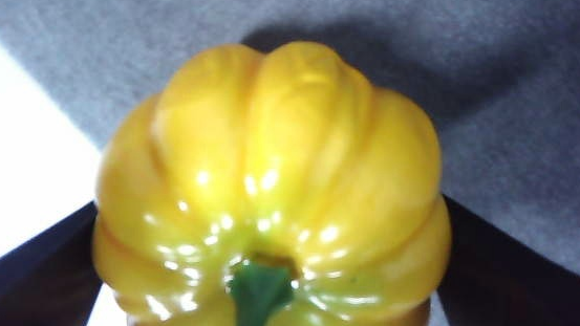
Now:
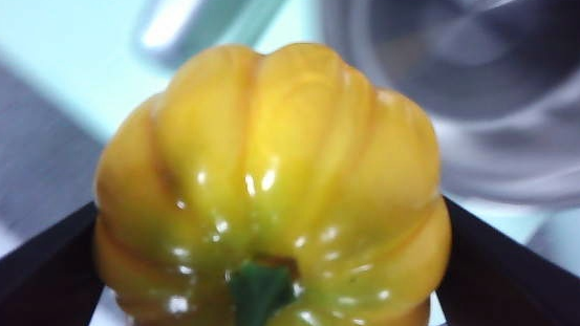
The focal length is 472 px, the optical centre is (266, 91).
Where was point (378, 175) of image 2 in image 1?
moved
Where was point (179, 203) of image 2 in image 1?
moved
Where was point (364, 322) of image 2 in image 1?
moved
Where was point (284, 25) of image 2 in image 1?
out of view
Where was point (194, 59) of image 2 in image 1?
moved
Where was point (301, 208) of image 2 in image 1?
moved
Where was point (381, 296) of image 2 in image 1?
moved
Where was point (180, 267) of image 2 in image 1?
moved
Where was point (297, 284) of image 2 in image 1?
moved
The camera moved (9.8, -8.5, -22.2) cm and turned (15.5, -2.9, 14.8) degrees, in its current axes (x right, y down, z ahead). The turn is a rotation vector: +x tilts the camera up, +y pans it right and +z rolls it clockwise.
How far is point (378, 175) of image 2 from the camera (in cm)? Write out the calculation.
Match in image 1: it moved, so can't triangulate
Depth by eye ≈ 8.0 cm
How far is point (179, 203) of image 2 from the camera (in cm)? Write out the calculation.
Match in image 1: it moved, so can't triangulate
Depth by eye ≈ 7.8 cm
